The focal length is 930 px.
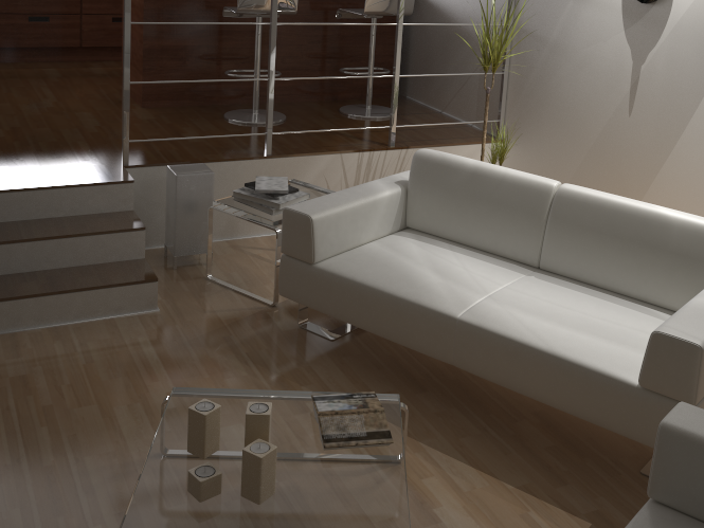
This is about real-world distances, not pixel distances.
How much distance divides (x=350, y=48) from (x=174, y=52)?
125 cm

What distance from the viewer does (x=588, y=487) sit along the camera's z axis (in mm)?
3175

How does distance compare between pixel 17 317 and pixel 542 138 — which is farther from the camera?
pixel 542 138

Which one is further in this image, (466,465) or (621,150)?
(621,150)

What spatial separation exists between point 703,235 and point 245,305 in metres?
2.04

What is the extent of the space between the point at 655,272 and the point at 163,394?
1.89 m

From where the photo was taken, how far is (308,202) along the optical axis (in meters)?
3.92

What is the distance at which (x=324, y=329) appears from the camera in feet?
13.6

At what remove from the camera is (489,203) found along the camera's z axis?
13.0 feet

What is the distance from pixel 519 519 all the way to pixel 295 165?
2.61 meters

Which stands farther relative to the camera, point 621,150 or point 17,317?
point 621,150

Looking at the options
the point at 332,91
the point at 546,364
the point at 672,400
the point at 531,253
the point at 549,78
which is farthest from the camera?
the point at 332,91

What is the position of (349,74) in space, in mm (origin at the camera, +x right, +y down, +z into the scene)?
(-22, -1326, 6463)

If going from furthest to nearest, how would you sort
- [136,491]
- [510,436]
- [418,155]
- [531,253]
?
[418,155], [531,253], [510,436], [136,491]

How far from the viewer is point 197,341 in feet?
13.2

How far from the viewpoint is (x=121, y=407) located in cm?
352

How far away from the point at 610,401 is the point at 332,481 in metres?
0.97

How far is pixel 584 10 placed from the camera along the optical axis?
479cm

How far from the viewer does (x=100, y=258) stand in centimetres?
433

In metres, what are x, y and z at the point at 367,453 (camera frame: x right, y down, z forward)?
(0.05, 0.54, 2.85)

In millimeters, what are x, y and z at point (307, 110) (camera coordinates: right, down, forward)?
(-300, -1012, 6133)

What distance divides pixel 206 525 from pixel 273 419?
20.2 inches

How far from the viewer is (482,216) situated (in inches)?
157
